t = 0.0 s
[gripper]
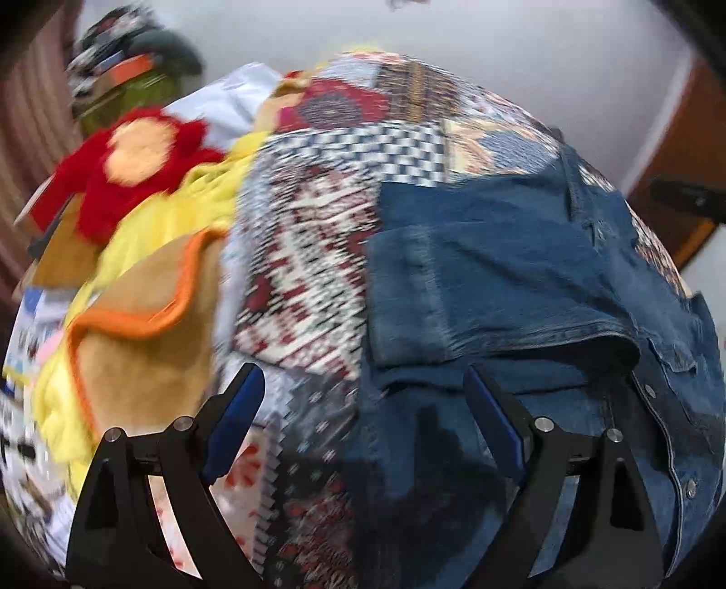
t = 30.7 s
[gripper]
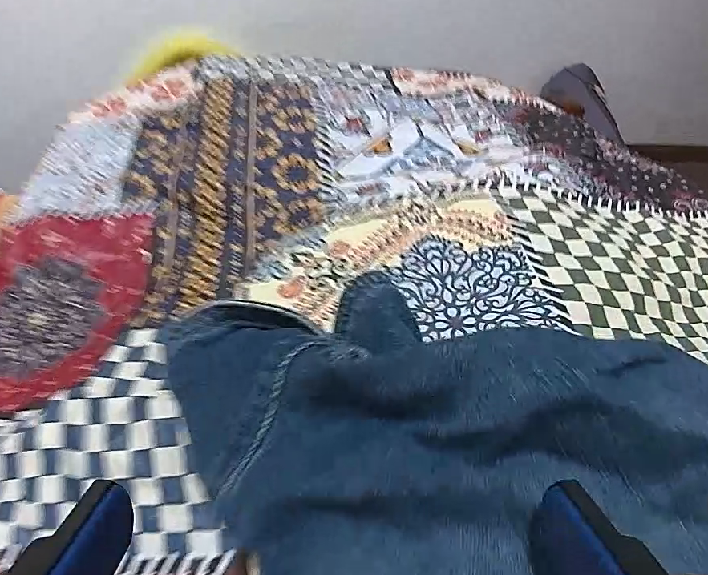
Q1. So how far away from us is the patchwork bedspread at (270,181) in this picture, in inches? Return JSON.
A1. {"result_in": 16.4}

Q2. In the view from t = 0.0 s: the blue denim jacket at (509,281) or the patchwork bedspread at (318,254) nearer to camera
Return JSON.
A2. {"result": "blue denim jacket"}

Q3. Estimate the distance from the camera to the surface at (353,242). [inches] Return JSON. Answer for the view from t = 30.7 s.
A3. {"result_in": 12.4}

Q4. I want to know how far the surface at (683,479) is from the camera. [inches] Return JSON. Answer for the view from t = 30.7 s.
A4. {"result_in": 4.5}

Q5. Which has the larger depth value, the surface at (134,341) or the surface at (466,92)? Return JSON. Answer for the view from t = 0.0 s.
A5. {"result": "surface at (466,92)"}

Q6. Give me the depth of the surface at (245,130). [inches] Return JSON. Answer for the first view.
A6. {"result_in": 20.1}

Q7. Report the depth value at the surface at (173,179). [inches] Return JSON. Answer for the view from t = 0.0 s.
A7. {"result_in": 12.4}

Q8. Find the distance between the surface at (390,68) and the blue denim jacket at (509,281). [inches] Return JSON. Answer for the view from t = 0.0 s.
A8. {"result_in": 22.7}

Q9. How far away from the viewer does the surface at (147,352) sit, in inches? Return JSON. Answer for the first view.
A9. {"result_in": 5.1}

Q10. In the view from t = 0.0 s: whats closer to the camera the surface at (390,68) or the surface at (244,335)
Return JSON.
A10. {"result": "surface at (244,335)"}

